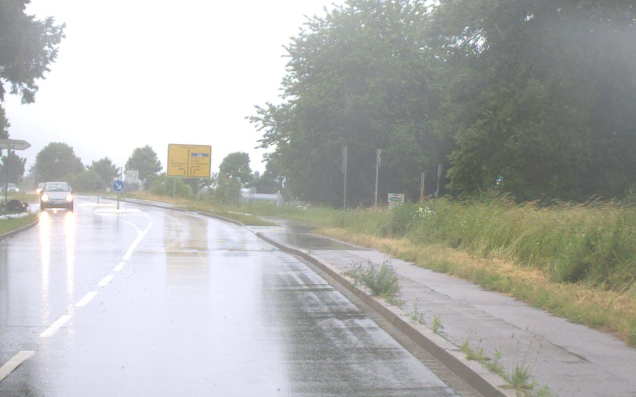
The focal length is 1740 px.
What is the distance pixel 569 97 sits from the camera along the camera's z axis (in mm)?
68053

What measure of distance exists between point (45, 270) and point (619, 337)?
45698mm

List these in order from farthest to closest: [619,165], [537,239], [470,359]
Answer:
[619,165]
[537,239]
[470,359]

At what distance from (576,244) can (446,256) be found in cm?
682

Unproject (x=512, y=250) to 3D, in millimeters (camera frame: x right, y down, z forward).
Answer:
(3318, 881, 29843)

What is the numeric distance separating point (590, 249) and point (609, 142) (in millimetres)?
46212

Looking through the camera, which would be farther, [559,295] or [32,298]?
[32,298]

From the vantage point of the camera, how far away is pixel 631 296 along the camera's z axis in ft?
69.3

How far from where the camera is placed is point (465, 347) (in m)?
15.7

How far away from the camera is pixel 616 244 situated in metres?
23.6

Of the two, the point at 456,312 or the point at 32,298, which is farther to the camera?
the point at 32,298

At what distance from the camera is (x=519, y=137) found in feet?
236

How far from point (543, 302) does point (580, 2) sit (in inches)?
1931

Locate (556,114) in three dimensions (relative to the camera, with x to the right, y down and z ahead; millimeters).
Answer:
(9173, -3200, 67397)

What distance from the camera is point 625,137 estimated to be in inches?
2821

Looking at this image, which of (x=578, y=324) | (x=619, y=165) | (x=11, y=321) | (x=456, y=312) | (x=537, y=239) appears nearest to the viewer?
(x=578, y=324)

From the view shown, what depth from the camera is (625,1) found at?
6530 centimetres

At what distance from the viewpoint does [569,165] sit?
247 ft

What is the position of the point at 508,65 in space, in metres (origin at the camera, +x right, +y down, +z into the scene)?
(7.50, -5.21, 68.95)

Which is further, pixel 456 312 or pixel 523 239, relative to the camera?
pixel 523 239

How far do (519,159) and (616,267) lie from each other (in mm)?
46704

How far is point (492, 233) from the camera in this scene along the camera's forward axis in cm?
3280

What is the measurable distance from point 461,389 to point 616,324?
16.1 feet
